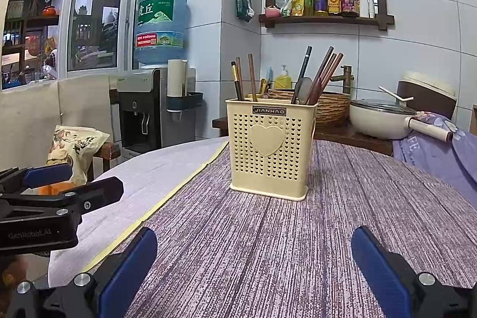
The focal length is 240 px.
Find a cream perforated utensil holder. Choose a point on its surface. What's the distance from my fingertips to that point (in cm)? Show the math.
Where the fingertips would meet: pixel (255, 224), depth ≈ 12.9 cm
Cream perforated utensil holder: pixel (270, 133), depth ≈ 36.9 cm
Ahead = object depth - fingertip depth = 36.9 - 12.9 = 24.0 cm
Right of the fingertips ≈ 2.4 cm
Down from the fingertips ≈ -7.3 cm
Total distance = √(ahead² + right² + down²) = √(24.0² + 2.4² + (-7.3)²) = 25.2 cm
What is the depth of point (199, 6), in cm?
105.8
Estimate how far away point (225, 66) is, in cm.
113.7
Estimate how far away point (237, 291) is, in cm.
20.9
